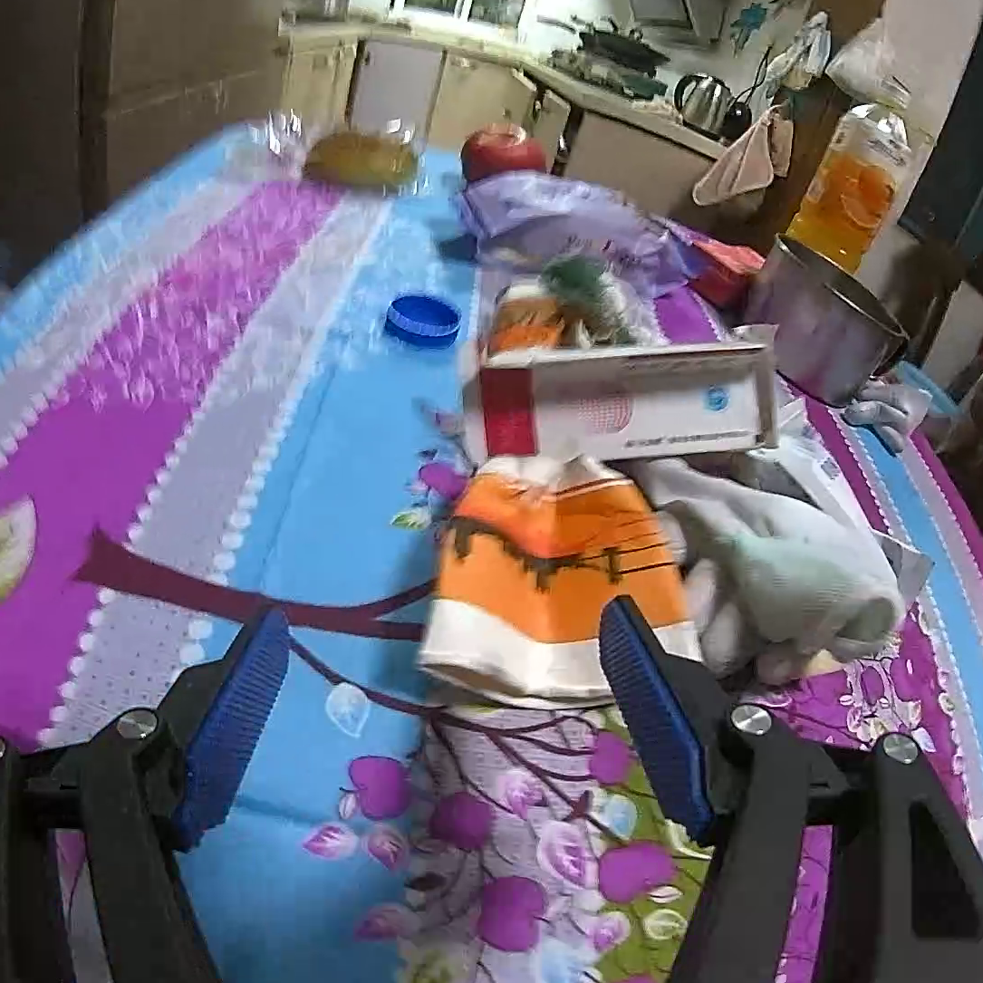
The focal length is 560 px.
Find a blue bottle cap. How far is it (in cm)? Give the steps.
Pixel: (422, 318)
Edges: (386, 311), (459, 331)
Size in the image = sqrt((459 - 386)**2 + (331 - 311)**2) = 76 px
Actual size ~ 4.0 cm
Distance = focal length * actual size / size in the image = 560 * 4.0 / 76 = 29.5 cm
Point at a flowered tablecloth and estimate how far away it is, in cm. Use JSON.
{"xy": [151, 457], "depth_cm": 20.2}
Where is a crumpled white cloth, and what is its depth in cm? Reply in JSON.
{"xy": [793, 582], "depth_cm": 16.5}
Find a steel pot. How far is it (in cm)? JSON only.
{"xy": [824, 325], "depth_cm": 33.6}
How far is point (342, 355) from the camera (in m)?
0.270
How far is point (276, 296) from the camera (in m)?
0.294
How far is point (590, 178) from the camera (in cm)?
137.2
